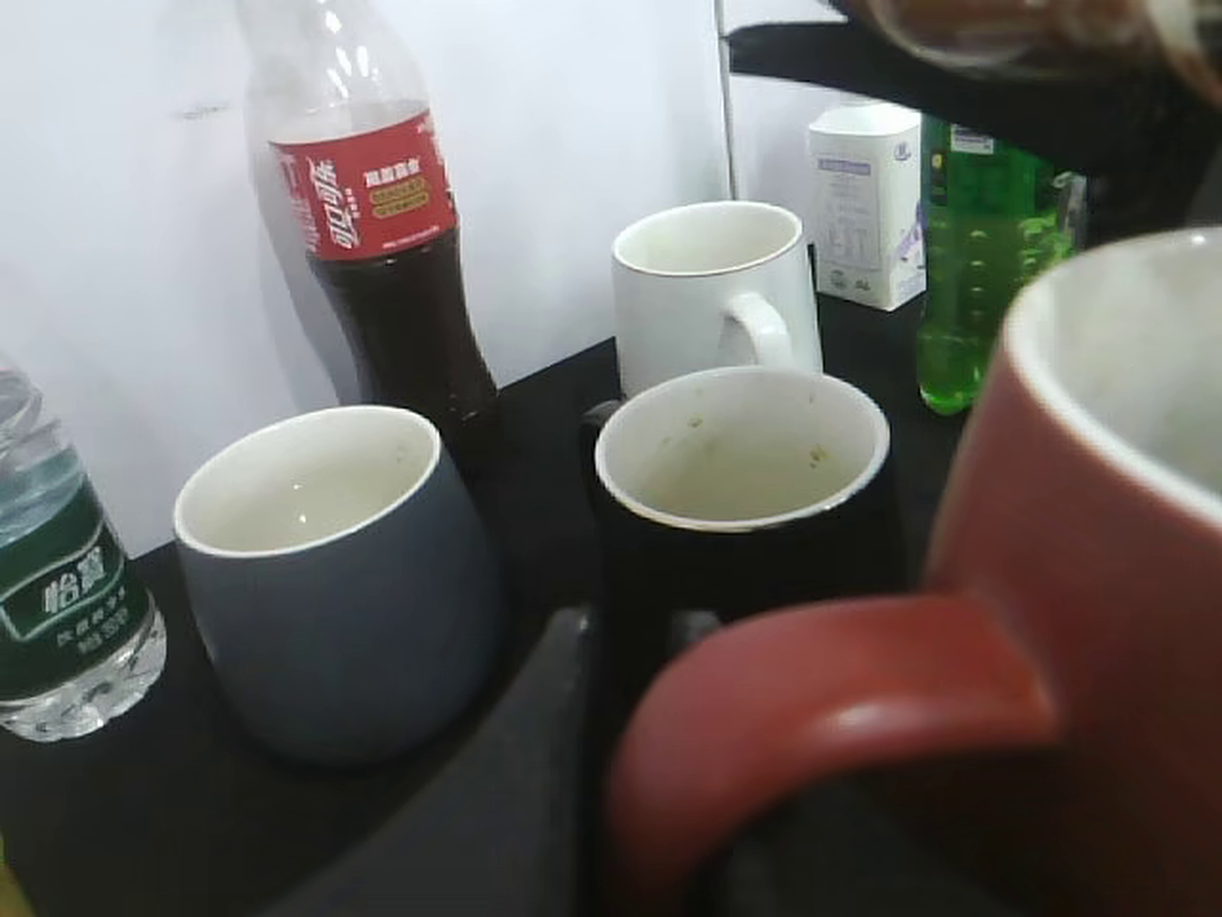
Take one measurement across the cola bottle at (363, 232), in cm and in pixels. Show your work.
Actual size ≈ 5.7 cm
Edges: (305, 247), (455, 209)
Apparent size = √((455 − 305)² + (247 − 209)²) = 155 px
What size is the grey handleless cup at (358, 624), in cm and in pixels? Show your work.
Actual size ≈ 11.0 cm
Edges: (278, 422), (409, 750)
Apparent size = √((409 − 278)² + (750 − 422)²) = 353 px
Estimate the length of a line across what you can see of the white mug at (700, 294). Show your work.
Actual size ≈ 8.1 cm
Edges: (616, 306), (813, 280)
Apparent size = √((813 − 616)² + (306 − 280)²) = 199 px
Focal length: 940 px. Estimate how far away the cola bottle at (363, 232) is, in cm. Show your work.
Distance = focal length × actual size ÷ apparent size = 940 × 5.7 ÷ 155 = 34.6 cm
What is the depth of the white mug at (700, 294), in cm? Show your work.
Distance = focal length × actual size ÷ apparent size = 940 × 8.1 ÷ 199 = 38.3 cm
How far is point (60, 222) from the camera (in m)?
0.344
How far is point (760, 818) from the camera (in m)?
0.072
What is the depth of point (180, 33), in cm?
34.7
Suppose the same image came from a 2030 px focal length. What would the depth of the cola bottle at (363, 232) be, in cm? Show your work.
Distance = focal length × actual size ÷ apparent size = 2030 × 5.7 ÷ 155 = 74.7 cm
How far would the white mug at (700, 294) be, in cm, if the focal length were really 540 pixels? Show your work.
Distance = focal length × actual size ÷ apparent size = 540 × 8.1 ÷ 199 = 22.0 cm
